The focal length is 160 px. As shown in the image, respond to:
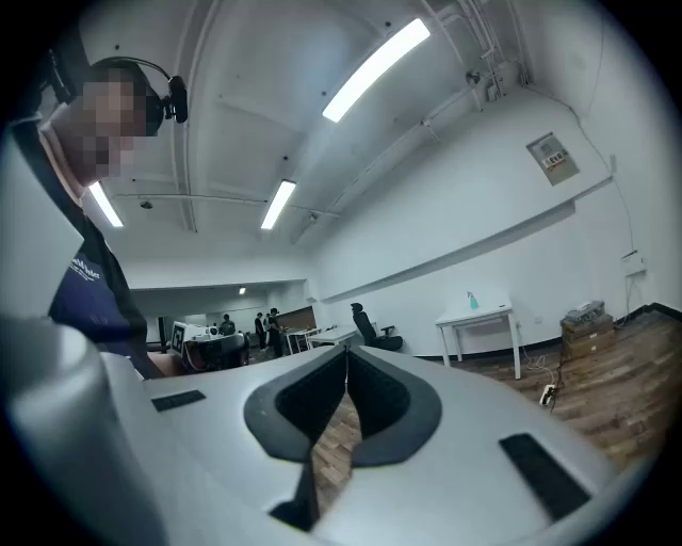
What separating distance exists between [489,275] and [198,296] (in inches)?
286.09

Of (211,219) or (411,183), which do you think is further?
(211,219)

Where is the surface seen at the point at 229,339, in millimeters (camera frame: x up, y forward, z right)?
(-128, 240, -208)

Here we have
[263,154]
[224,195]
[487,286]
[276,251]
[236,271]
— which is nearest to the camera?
[487,286]

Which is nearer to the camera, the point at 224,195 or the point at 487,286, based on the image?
the point at 487,286

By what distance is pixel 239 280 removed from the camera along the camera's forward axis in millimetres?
3074

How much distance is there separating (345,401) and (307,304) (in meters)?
3.327

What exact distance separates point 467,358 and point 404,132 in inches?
120.55

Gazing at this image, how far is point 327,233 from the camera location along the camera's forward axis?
3.586 metres

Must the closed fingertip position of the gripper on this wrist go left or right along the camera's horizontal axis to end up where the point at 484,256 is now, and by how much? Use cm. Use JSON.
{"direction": "right", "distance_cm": 162.2}

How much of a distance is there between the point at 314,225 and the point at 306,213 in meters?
0.328

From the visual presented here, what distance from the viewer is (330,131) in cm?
162.6

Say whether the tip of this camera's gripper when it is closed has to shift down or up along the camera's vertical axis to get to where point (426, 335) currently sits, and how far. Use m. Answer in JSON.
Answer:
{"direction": "down", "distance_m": 0.919}

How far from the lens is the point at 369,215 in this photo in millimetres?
2663

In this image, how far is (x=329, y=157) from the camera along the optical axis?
82.19 inches

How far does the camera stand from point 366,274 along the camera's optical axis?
276.0 cm

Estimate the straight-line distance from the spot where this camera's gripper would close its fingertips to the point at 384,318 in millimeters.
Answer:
2781

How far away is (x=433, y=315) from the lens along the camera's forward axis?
2038 millimetres

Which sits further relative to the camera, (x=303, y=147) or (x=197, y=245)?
(x=197, y=245)

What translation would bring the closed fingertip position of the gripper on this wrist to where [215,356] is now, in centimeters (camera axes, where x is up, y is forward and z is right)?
(-11.1, 12.3, -23.4)

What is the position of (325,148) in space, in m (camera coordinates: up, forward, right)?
(1.664, 1.933, -0.277)

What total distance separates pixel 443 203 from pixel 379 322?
2125 millimetres

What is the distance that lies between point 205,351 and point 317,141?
225.8cm

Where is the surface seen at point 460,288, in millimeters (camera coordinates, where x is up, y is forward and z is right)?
(-249, 1759, 1440)

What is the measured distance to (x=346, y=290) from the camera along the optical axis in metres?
3.150

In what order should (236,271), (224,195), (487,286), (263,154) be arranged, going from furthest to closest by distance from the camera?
1. (236,271)
2. (224,195)
3. (263,154)
4. (487,286)

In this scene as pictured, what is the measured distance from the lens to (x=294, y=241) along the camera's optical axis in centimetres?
392.6
